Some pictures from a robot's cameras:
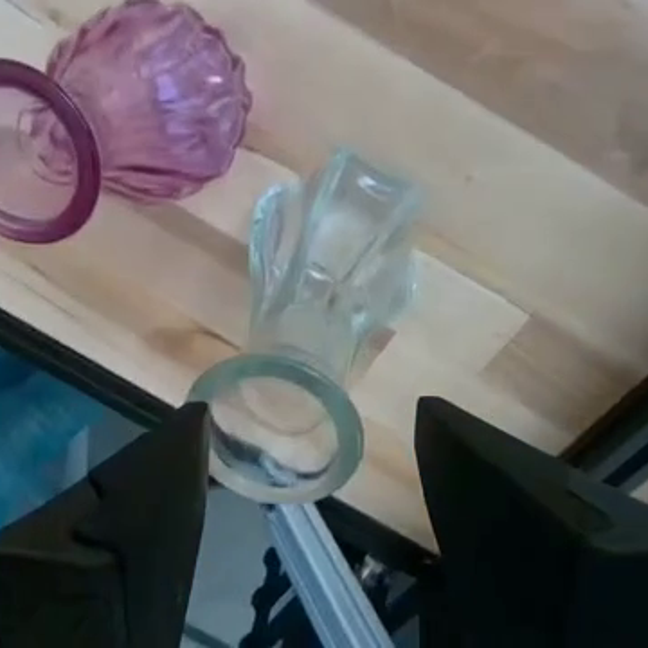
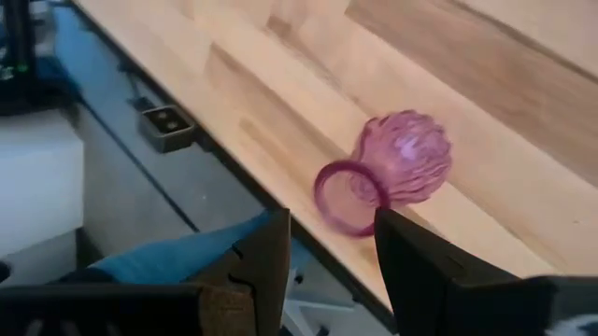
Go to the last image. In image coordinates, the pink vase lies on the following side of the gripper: right.
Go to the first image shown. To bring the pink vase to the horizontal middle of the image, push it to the right.
